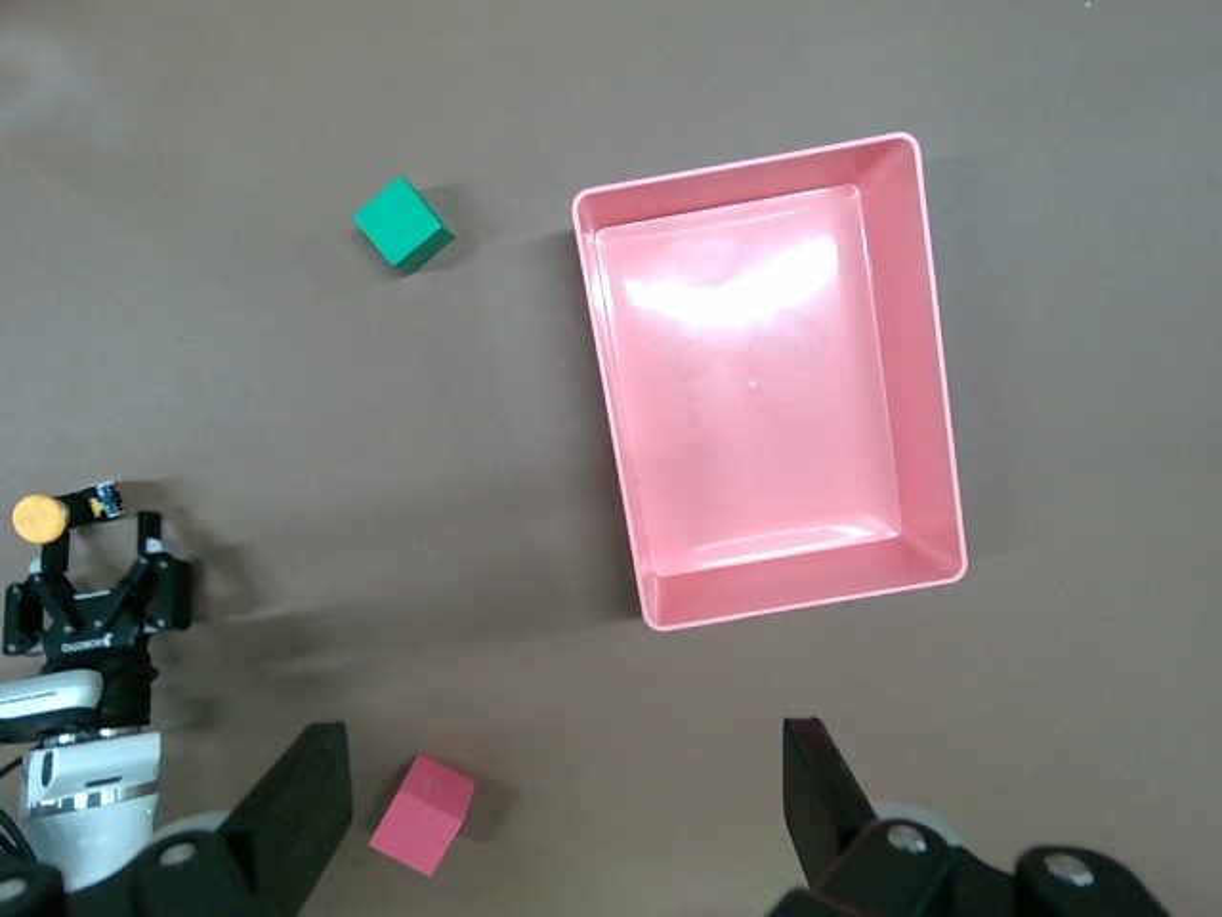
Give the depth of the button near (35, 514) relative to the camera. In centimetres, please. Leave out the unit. 55.9
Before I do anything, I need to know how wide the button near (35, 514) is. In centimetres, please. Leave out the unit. 4.1
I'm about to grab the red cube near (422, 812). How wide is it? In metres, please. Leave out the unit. 0.063
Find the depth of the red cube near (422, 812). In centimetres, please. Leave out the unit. 61.7
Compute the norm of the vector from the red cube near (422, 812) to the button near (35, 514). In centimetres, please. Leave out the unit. 38.4
